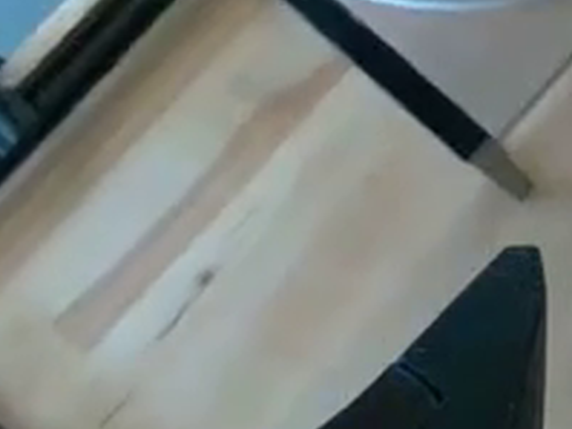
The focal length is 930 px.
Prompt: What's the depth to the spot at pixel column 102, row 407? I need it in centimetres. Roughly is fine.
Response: 48

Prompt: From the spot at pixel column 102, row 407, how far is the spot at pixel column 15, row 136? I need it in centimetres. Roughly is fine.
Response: 13

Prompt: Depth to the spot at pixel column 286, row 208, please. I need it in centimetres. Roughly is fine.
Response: 47

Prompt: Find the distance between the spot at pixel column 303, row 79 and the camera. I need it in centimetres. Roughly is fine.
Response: 47

